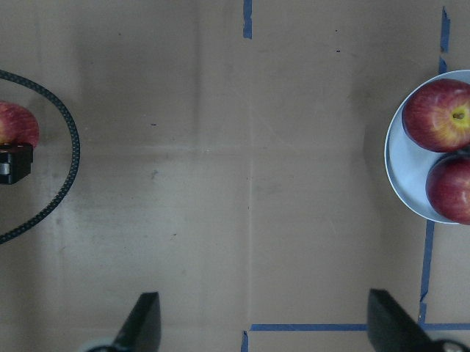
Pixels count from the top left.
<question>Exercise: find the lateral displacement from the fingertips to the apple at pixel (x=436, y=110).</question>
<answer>It comes to 18.9 cm right.</answer>
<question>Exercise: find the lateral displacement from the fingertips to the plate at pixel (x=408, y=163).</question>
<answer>It comes to 19.5 cm right.</answer>
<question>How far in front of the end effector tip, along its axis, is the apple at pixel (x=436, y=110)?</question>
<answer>Close to 19.9 cm.</answer>
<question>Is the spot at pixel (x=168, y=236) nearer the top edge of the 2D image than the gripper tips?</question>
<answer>Yes.</answer>
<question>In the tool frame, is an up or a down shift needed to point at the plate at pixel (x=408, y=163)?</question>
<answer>Shift up.</answer>
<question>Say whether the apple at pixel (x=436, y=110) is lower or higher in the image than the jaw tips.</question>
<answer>The apple at pixel (x=436, y=110) is higher in the image.</answer>
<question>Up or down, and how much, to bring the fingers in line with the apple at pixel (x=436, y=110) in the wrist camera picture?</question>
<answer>About 10.6 cm up.</answer>
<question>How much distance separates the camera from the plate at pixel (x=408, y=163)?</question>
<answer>It's roughly 41.5 cm from the lens.</answer>
